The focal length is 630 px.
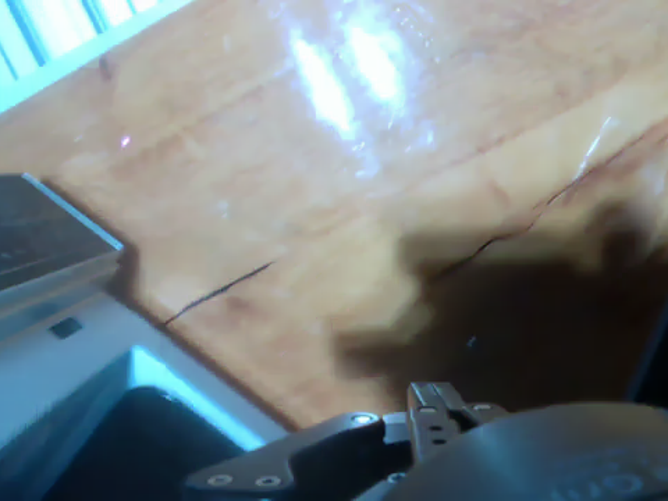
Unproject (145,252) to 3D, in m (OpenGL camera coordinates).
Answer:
(-0.127, -0.001, -0.421)

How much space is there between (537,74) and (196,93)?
0.734 ft

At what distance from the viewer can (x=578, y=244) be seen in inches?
16.05

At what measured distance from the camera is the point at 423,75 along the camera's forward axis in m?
0.415

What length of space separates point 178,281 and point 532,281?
0.232 metres

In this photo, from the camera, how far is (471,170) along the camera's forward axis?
413 mm

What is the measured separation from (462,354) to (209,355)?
16.7 centimetres

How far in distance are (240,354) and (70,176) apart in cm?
16.6

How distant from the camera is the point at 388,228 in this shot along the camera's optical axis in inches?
16.33

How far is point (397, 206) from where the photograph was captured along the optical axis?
415mm

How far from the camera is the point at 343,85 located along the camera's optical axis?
16.38 inches

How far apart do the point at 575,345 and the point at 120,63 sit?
35.2 cm

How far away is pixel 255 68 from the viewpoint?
1.371ft

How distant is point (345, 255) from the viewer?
0.416m

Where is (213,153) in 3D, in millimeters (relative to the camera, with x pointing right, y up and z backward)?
(-80, 65, -420)

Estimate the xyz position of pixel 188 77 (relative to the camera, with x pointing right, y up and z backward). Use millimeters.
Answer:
(-97, 116, -420)

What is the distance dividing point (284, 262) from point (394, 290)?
7.5 centimetres

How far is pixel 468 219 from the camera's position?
412 mm
